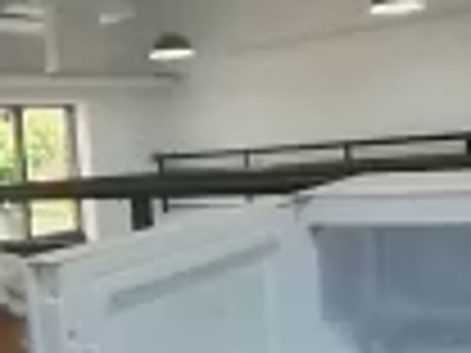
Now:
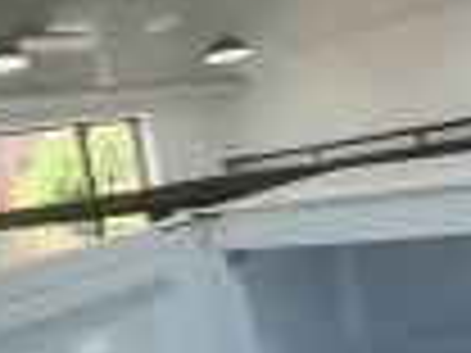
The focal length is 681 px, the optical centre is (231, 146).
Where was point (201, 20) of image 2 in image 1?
[150, 16]
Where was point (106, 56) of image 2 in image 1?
[56, 42]
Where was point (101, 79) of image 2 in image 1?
[48, 64]
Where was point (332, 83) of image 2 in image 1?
[273, 91]
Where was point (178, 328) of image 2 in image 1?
[279, 276]
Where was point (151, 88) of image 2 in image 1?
[93, 77]
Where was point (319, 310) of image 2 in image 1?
[349, 278]
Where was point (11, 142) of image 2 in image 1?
out of view
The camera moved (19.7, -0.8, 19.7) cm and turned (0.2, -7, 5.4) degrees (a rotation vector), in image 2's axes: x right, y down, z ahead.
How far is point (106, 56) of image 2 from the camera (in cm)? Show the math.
Match in image 1: (56, 42)
Lens distortion: small
Corrected for the turn = (56, 42) rotated by (-0.2, 7, -5.4) degrees = (134, 60)
Parallax in x = 134 - 106 = 28 px
Pixels from centre = 134 - 231 = -97 px
Depth = (focal length * move right - pixels from centre * move ahead) / parallax = (681 * 19.7 - (-97) * 19.7) / 28 = (13415.7 - (-1910.9)) / 28 = 15326.6 / 28 = 547.4 cm
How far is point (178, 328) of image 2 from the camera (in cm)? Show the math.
Match in image 1: (279, 276)
Lens distortion: small
Corrected for the turn = (279, 276) rotated by (-0.2, 7, -5.4) degrees = (376, 272)
Parallax in x = 376 - 178 = 198 px
Pixels from centre = 376 - 231 = 145 px
Depth = (focal length * move right - pixels from centre * move ahead) / parallax = (681 * 19.7 - 145 * 19.7) / 198 = (13415.7 - 2856.5) / 198 = 10559.2 / 198 = 53.3 cm
